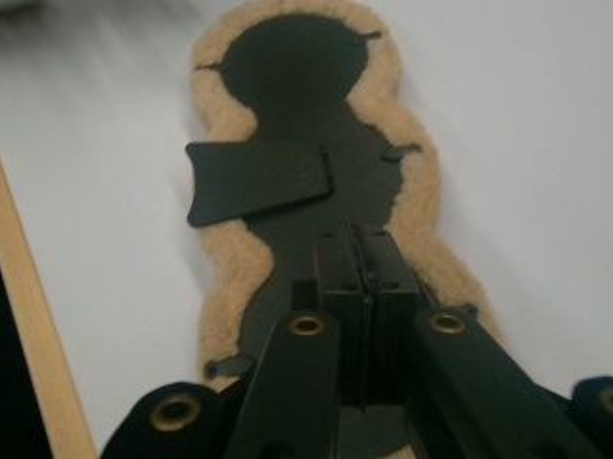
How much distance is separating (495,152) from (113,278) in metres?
0.23

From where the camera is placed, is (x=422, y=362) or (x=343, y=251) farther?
(x=343, y=251)

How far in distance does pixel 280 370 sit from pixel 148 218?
8.02 inches

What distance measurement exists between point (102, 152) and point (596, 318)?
29.9cm

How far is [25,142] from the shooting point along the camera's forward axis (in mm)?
274

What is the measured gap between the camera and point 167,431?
0.174ft

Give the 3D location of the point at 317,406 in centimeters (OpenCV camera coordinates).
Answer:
(0.1, 2.3, 5.4)

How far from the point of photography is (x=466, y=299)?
0.612ft

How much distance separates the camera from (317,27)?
0.869 feet

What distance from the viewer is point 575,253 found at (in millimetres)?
221

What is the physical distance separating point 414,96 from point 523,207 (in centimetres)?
10.0

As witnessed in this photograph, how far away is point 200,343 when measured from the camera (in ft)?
0.60

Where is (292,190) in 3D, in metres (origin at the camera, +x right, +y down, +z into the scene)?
(-0.007, -0.020, 0.209)

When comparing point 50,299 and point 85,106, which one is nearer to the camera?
point 50,299

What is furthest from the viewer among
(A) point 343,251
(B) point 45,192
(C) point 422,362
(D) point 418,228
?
(B) point 45,192

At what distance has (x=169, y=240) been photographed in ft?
0.78

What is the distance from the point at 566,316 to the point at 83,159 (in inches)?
11.50

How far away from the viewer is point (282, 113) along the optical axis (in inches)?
9.24

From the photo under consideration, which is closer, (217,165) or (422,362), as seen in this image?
(422,362)

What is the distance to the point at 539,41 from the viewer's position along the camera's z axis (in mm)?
291

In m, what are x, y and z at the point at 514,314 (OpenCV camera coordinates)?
(0.106, 0.043, 0.209)

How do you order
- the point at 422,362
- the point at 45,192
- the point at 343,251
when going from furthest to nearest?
1. the point at 45,192
2. the point at 343,251
3. the point at 422,362
